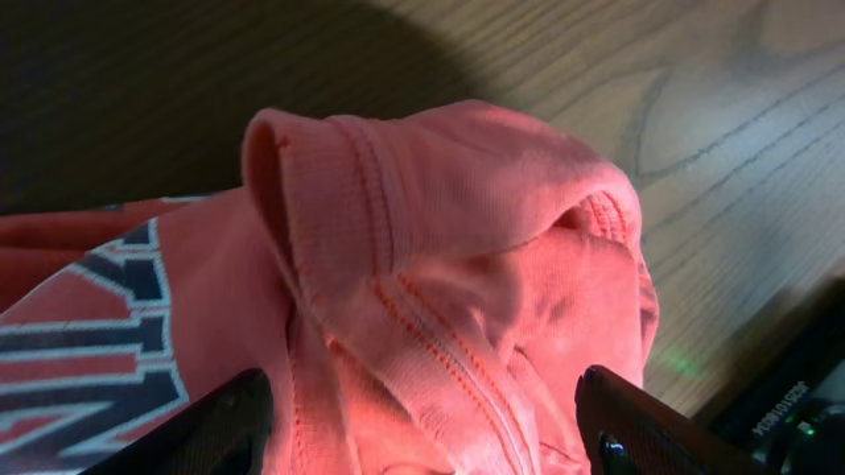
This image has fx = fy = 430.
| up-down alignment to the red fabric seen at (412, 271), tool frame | 0.022 m up |
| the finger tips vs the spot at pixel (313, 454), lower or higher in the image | higher |
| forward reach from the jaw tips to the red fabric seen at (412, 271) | 0.015 m |
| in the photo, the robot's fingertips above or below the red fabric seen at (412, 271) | below |
